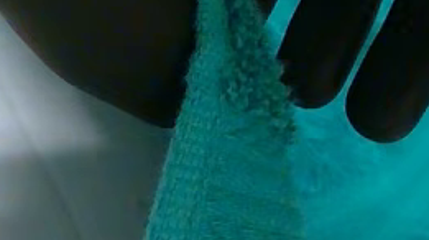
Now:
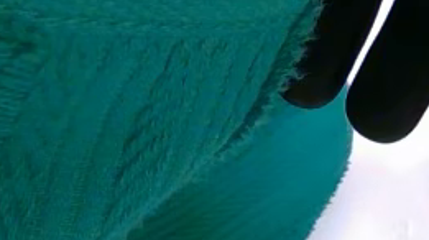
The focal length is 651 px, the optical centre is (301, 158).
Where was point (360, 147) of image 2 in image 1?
out of view
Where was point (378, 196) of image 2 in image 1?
out of view
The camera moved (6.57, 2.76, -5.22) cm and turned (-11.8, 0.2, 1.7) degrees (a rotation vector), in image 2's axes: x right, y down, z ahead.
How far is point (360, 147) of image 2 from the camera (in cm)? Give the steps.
In image 1: out of view, so can't triangulate
Estimated depth ≈ 35.9 cm
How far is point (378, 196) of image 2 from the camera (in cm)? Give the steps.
In image 1: out of view, so can't triangulate
Estimated depth ≈ 34.5 cm
